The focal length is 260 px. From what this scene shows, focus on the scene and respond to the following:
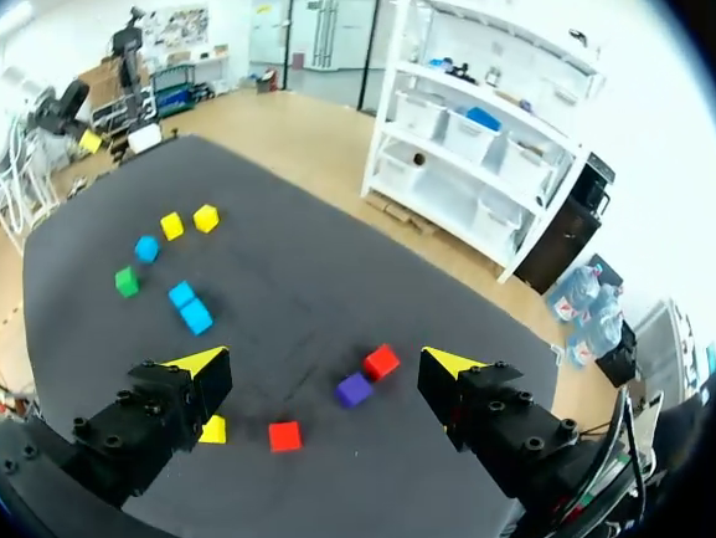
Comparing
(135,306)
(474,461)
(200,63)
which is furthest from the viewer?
(200,63)

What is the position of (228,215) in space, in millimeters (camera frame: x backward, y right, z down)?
(-453, -246, -102)

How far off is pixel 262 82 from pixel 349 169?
2.463 m

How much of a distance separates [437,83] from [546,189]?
3.193 feet

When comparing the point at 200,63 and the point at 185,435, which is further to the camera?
the point at 200,63

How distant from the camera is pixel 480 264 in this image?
1559 mm

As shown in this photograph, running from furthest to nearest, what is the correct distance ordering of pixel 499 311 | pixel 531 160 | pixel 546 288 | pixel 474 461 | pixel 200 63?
1. pixel 200 63
2. pixel 546 288
3. pixel 531 160
4. pixel 499 311
5. pixel 474 461

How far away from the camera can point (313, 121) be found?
2514 millimetres

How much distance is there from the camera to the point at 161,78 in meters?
1.812

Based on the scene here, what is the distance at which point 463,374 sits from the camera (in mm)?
80

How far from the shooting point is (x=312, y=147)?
2.113 m

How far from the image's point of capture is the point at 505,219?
4.273 feet

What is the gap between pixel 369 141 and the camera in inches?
94.65

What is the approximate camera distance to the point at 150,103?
158.7 cm

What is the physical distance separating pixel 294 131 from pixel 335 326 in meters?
2.474

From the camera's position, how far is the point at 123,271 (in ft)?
0.959

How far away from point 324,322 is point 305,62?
389.9cm

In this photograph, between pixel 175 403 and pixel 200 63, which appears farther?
pixel 200 63

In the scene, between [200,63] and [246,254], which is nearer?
[246,254]

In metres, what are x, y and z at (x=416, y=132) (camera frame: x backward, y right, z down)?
(-1.310, 0.342, -0.761)

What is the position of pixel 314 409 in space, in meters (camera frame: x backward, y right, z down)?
(-0.277, -0.048, 0.167)

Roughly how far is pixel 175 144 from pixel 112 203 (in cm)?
30.7

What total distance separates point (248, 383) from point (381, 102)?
4.973 feet
